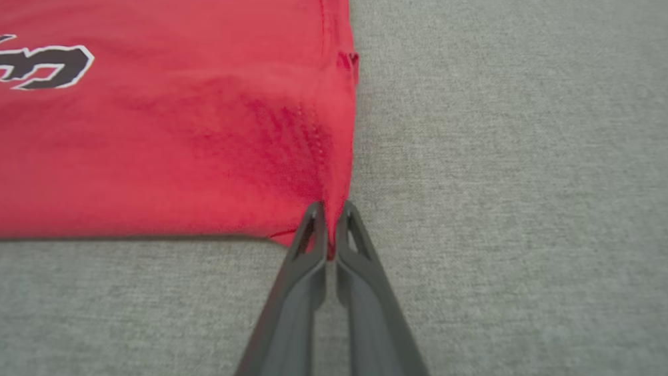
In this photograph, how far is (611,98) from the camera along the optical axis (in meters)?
0.153

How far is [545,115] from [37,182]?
21.0 centimetres

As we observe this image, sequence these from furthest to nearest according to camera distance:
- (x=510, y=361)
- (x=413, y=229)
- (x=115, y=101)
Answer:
(x=115, y=101), (x=413, y=229), (x=510, y=361)

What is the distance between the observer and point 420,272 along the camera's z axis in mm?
106

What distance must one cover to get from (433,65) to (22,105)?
19.4 centimetres

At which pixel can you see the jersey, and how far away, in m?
(125,139), 0.128 m

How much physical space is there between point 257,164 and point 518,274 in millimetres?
95

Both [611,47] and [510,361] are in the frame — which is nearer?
[510,361]

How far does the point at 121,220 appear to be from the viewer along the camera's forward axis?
0.361 feet

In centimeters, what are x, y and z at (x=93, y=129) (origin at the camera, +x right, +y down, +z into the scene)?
(-10.0, -2.5, 13.1)

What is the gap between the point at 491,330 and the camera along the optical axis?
97mm

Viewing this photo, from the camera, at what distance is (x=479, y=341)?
0.312ft

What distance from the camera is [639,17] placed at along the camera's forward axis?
0.201m

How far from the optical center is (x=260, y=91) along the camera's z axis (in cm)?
12.9

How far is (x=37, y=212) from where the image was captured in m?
0.111

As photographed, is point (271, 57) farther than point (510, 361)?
Yes

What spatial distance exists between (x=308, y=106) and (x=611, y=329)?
11.8 centimetres

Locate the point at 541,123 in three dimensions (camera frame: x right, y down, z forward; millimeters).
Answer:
(88, -27, 143)
